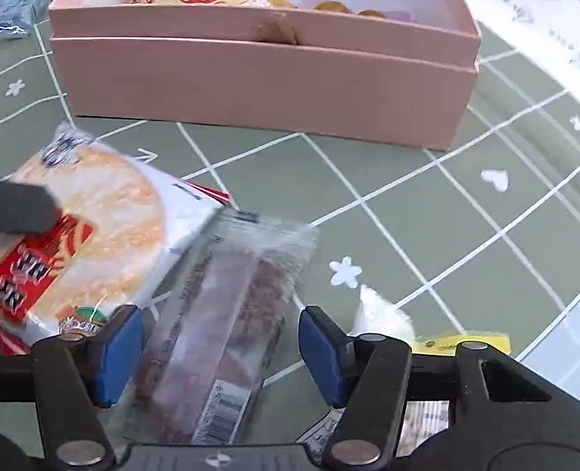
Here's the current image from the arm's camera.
1. Locate the pink box with one point.
(262, 84)
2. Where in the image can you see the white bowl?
Not visible.
3. Locate the worktop with one point.
(524, 183)
4. Give a pixel on the meat strip packet, and its distance along the optical axis in metres.
(218, 334), 0.16 meters
5. How far back from the lens is the point at (20, 29)? In metres, please. A rough figure will do.
0.27 meters.
